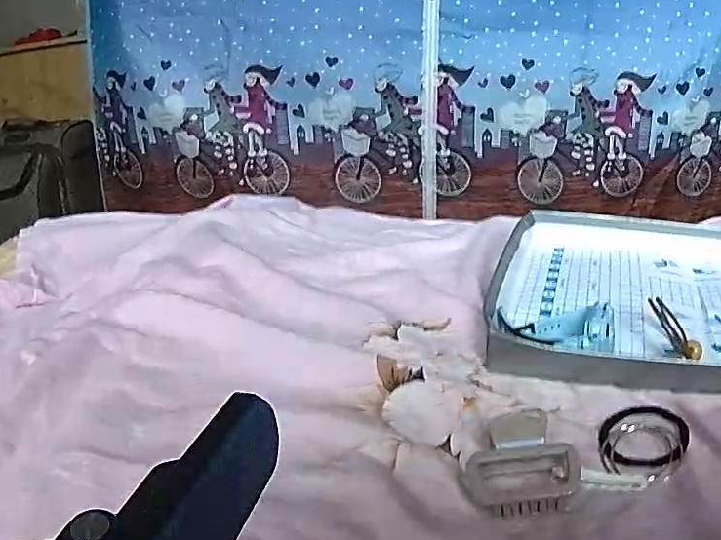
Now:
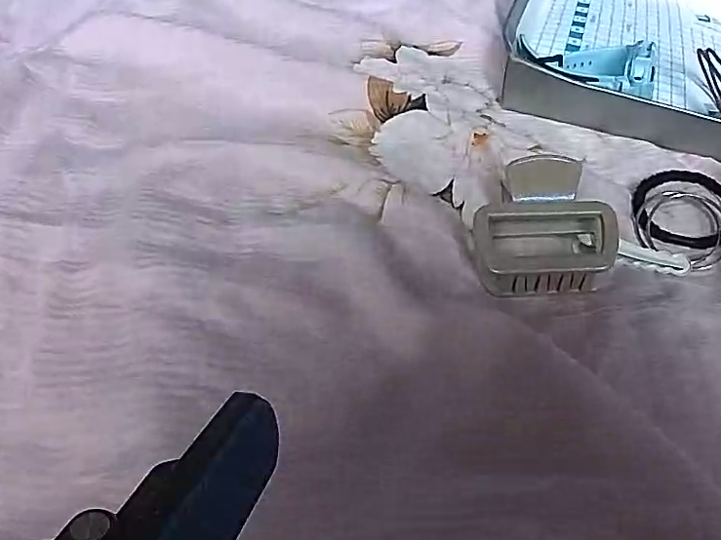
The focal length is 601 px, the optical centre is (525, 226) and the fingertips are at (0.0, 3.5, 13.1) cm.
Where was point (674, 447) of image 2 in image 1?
out of view
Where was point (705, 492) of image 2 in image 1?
out of view
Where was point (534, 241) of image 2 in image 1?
[516, 477]
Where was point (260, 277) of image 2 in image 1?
[302, 511]
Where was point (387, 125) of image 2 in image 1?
[394, 394]
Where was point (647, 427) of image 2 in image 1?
out of view
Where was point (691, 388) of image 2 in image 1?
out of view
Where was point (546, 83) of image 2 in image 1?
[521, 349]
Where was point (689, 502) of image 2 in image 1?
out of view
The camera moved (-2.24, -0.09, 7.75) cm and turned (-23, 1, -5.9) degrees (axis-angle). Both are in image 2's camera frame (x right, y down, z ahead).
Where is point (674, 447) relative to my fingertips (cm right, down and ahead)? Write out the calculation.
In image 1: out of view, so can't triangulate
Depth: about 17.7 cm
Right of the camera: about 4.7 cm
Down from the camera: about 7.0 cm
Offset = (right, down, depth) - fingertips = (4.7, 7.0, 17.7) - (0.0, 3.5, 13.1) = (4.7, 3.5, 4.6) cm
Between the fingers? no
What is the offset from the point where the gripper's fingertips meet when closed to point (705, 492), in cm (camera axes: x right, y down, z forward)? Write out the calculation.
In image 1: out of view, so can't triangulate
Depth: about 16.5 cm
Right of the camera: about 5.5 cm
Down from the camera: about 8.1 cm
Offset = (right, down, depth) - fingertips = (5.5, 8.1, 16.5) - (0.0, 3.5, 13.1) = (5.5, 4.6, 3.4) cm
Between the fingers? no
